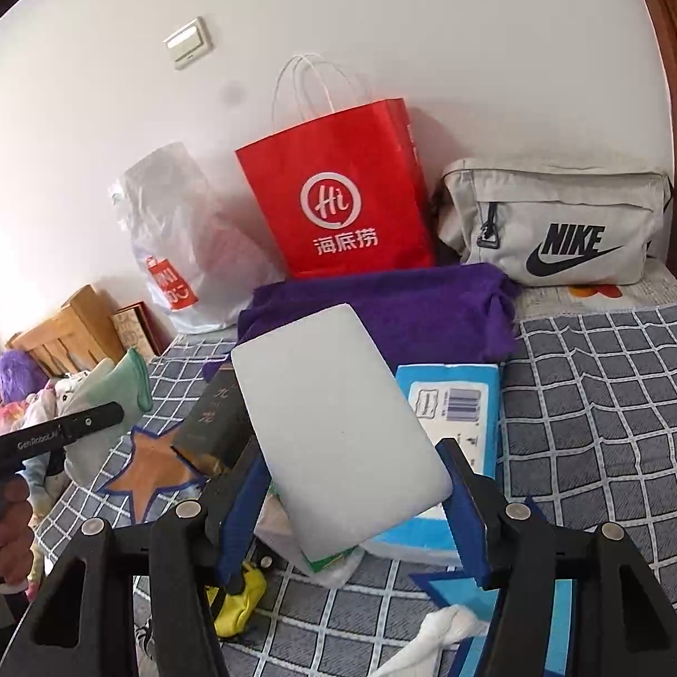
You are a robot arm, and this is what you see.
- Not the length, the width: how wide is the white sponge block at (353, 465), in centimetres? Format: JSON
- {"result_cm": 4.8}
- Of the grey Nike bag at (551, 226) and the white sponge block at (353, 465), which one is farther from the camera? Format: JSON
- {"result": "grey Nike bag"}
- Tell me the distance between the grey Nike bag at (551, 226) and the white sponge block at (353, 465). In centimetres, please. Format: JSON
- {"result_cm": 41.1}
